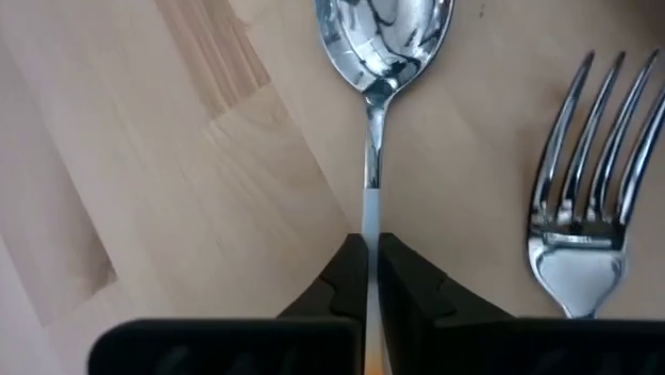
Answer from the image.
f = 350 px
Estimate the distance that separates the metal spoon seen at x=385, y=37 and the fork seen at x=583, y=208. Answer: 0.073 m
Give the depth of the metal spoon seen at x=385, y=37 relative to the camera. Answer: 0.100 m
How far is the fork seen at x=583, y=208 from me, looking through this camera? Answer: 0.092 m
Depth reading at the spot at x=582, y=195? Answer: 0.092 m
Give the 3D distance separating the spot at x=624, y=305 and the spot at x=582, y=195. Answer: 0.031 m
Report the depth value at the spot at x=253, y=232. Answer: 0.116 m
Give me the range from the camera to the spot at x=215, y=79. Answer: 0.119 m
Q: distance between the spot at x=613, y=228 and the spot at x=610, y=265? Answer: 0.010 m
